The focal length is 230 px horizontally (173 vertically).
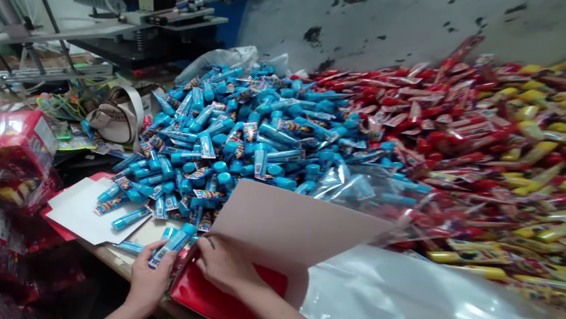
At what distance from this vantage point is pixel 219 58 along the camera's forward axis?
33.65 inches

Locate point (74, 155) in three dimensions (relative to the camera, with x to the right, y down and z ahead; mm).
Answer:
(-501, -35, 459)

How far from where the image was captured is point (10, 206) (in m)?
0.294

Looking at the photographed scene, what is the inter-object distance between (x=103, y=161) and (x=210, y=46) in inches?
29.13

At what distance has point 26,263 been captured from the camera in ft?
1.057

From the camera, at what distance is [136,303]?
0.237 meters

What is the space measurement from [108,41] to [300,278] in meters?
1.073

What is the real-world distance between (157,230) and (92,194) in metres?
0.206

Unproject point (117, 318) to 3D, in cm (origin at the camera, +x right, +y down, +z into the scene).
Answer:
(-18.2, 26.6, 21.0)

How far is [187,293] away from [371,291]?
0.330 m

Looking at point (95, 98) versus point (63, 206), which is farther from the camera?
point (95, 98)

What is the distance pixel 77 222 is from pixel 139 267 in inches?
9.38

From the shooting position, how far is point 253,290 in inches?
13.02

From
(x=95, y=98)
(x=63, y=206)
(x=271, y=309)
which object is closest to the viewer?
(x=271, y=309)

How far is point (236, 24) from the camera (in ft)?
3.359

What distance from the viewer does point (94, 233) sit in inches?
14.30

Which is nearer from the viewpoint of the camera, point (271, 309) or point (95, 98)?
point (271, 309)

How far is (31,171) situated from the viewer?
292 millimetres

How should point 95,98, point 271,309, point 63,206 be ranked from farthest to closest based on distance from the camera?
point 95,98, point 63,206, point 271,309

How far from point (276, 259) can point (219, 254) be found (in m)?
0.100

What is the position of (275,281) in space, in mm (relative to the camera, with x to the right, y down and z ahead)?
(-2, 301, 455)

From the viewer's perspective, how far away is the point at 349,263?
544mm
